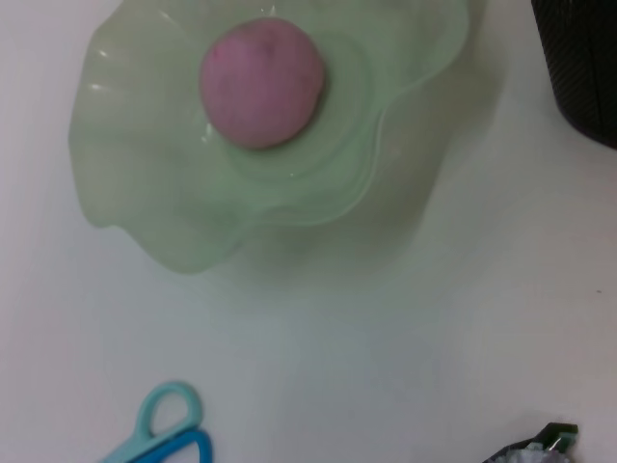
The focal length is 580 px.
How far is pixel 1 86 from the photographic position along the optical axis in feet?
1.609

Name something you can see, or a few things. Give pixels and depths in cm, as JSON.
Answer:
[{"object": "green fruit plate", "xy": [146, 193], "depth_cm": 29.8}, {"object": "black pen holder", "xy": [588, 68], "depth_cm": 19.3}, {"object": "pink peach", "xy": [262, 81], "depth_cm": 27.5}]

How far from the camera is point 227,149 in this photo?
1.063 feet

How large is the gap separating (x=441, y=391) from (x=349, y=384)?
3.9cm

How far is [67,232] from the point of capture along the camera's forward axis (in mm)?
376

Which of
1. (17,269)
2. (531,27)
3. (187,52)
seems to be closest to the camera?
(531,27)

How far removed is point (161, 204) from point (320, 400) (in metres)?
0.126

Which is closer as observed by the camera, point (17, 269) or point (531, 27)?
point (531, 27)

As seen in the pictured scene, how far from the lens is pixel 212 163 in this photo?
1.066ft

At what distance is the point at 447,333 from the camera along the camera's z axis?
0.236 meters

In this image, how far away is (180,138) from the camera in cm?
33.2

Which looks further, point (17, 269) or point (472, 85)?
point (17, 269)

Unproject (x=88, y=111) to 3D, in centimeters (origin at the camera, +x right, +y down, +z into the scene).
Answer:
(-12.5, -6.7, 32.4)

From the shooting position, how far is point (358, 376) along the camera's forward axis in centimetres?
24.7

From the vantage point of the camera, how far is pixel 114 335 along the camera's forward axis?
322 mm

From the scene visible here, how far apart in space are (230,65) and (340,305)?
124 millimetres

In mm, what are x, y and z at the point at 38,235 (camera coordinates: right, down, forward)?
(-183, 2, 389)

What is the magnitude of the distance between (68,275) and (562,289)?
280mm
